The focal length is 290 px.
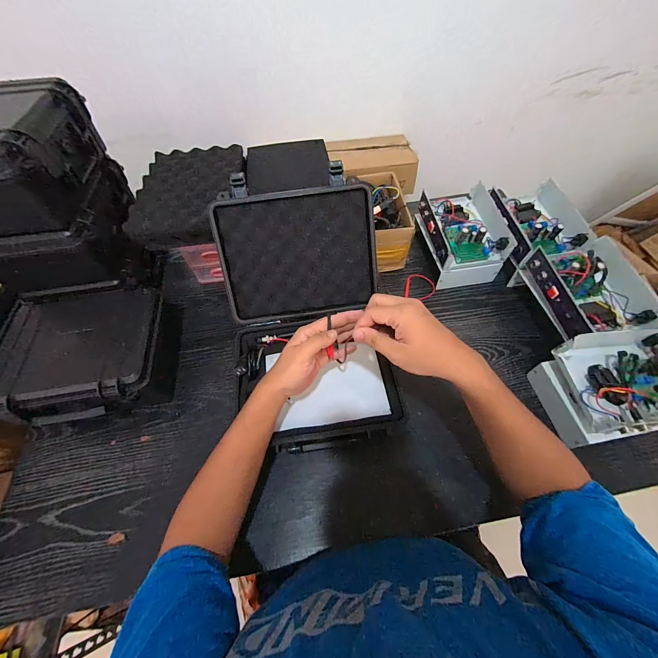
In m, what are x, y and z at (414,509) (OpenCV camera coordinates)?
(0.145, 0.307, 0.500)

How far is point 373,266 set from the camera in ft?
1.79

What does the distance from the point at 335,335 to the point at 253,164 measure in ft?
1.68

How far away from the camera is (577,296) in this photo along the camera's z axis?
58.2cm

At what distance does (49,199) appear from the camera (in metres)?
0.46

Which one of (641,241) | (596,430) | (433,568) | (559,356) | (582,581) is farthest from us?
(641,241)

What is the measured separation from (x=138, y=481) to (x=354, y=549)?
0.39 metres

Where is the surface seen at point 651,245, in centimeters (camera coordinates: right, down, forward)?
(145.6, -37.7, 133.0)

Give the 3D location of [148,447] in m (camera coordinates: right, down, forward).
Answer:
(-0.335, 0.221, 0.546)

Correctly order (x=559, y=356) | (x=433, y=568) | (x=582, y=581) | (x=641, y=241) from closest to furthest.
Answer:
(x=582, y=581) < (x=433, y=568) < (x=559, y=356) < (x=641, y=241)

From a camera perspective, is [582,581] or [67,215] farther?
[67,215]

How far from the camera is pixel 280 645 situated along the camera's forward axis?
262 mm

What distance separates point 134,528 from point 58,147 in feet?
2.06

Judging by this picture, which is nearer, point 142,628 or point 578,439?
point 142,628

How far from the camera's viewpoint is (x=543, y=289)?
0.59 meters

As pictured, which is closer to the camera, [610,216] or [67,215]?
[67,215]

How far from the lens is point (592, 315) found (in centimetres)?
54.2

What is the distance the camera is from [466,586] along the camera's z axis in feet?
0.97

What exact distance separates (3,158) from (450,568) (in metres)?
0.77

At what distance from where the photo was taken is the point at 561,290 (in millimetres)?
551

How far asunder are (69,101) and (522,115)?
151.2cm

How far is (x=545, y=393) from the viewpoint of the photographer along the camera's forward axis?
0.55m

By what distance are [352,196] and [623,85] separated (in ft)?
4.54
